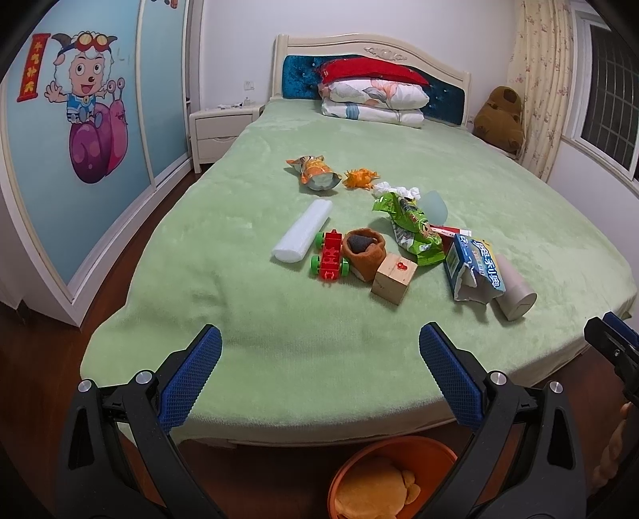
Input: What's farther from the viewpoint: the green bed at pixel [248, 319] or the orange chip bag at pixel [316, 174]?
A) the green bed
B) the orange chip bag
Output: B
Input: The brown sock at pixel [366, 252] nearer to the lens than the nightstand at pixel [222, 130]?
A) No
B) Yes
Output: B
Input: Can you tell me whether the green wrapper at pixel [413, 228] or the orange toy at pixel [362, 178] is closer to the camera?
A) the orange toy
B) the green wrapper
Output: B
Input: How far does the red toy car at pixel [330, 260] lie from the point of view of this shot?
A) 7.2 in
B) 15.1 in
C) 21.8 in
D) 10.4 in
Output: D
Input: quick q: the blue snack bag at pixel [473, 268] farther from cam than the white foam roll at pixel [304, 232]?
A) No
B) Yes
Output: A
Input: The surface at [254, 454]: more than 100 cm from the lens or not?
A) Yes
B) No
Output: B
